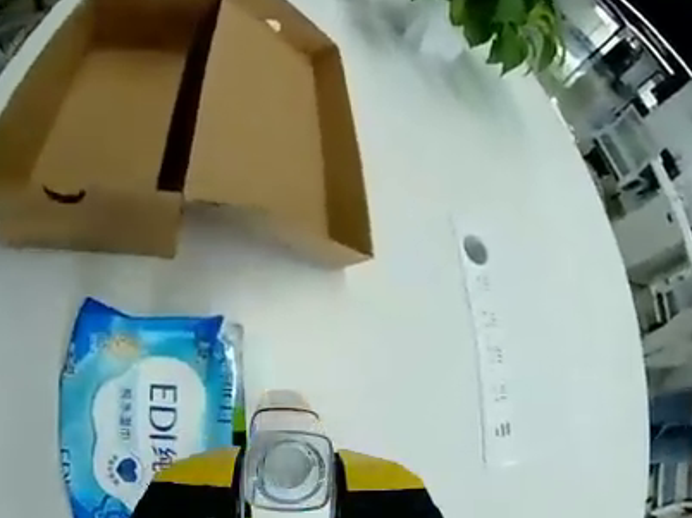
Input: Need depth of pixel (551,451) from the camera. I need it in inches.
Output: 14.7 inches
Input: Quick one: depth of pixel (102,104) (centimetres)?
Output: 28.5 centimetres
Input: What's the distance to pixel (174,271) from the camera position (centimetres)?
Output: 26.2 centimetres
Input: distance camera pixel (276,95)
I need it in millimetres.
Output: 324 millimetres
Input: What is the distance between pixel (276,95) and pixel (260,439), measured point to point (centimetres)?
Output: 31.3 centimetres
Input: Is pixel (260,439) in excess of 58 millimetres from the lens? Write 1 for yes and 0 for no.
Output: 1
